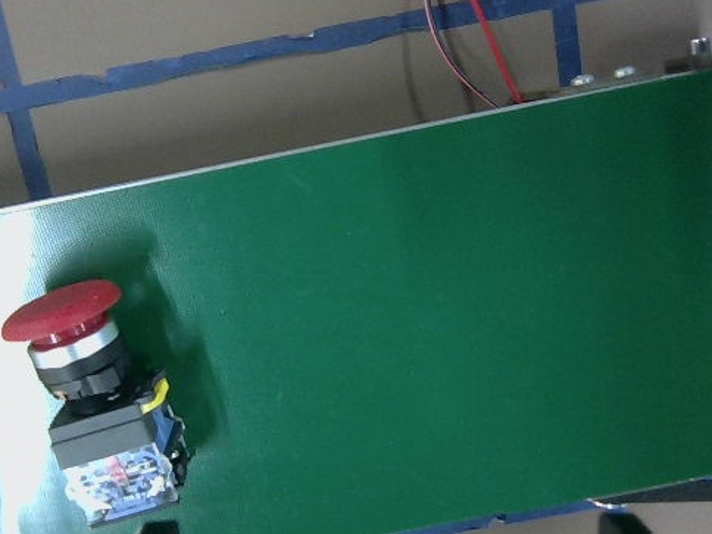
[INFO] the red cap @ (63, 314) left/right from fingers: 3.8in to the left
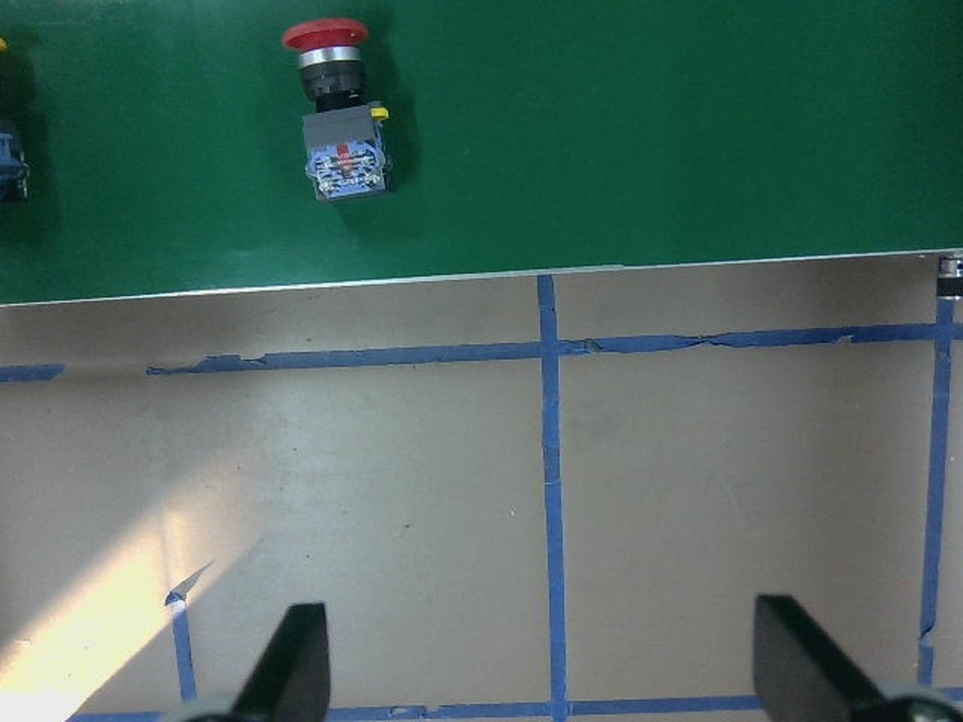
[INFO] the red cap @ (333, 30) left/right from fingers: 3.2in to the left
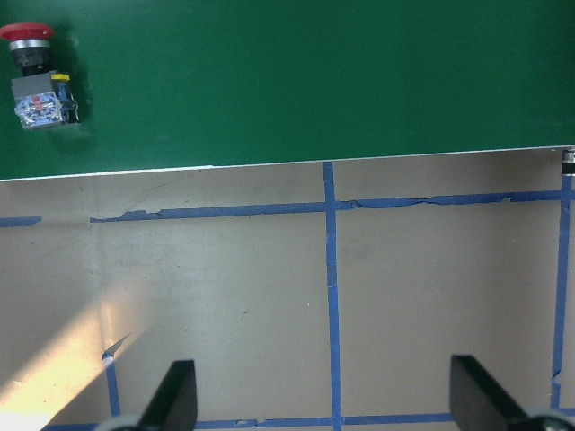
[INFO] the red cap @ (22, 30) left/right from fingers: 8.6in to the left
